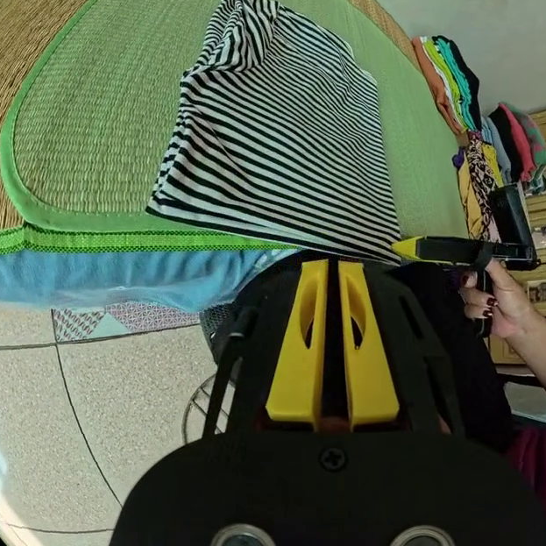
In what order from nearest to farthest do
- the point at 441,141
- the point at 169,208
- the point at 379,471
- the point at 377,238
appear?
1. the point at 379,471
2. the point at 169,208
3. the point at 377,238
4. the point at 441,141

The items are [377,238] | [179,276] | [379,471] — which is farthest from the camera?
[377,238]

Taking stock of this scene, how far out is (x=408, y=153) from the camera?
48.0 cm

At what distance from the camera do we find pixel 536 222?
3.544ft

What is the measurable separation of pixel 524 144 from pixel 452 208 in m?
1.05

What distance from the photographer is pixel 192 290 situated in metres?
0.33

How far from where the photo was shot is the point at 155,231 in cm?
19.8

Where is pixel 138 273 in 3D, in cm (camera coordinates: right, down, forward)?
(-12.7, 0.1, 21.9)

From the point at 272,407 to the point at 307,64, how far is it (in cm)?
44.4

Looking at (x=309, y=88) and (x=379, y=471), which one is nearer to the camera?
(x=379, y=471)

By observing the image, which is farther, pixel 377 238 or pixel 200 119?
pixel 377 238

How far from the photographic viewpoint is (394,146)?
1.450 ft

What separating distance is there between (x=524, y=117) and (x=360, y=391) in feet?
6.25

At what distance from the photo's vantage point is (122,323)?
0.72 m

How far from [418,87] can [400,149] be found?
1.710 ft

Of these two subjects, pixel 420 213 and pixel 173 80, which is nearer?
pixel 173 80

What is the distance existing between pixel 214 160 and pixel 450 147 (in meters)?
1.03

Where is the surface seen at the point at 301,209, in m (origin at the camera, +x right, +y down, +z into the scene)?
(0.029, -0.070, 0.265)

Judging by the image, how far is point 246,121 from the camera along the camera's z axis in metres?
0.24

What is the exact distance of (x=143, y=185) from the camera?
19.5cm

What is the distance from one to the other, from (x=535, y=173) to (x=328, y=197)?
1.72m

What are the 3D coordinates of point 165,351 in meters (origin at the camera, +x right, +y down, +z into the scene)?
(-0.371, 0.258, 0.783)

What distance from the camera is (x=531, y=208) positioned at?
1.10m
